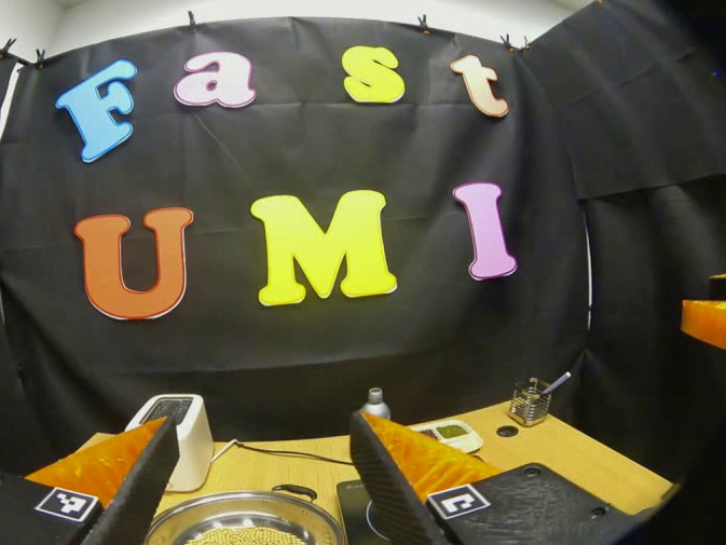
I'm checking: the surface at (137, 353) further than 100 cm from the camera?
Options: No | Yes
No
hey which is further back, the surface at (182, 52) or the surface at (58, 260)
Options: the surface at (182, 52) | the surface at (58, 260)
the surface at (182, 52)
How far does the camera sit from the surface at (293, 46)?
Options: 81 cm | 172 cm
81 cm
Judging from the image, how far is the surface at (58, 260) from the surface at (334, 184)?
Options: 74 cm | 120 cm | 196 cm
74 cm
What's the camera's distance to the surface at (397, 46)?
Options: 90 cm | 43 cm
90 cm
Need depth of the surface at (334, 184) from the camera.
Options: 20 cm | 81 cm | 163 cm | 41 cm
81 cm
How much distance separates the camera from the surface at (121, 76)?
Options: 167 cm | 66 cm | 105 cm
66 cm
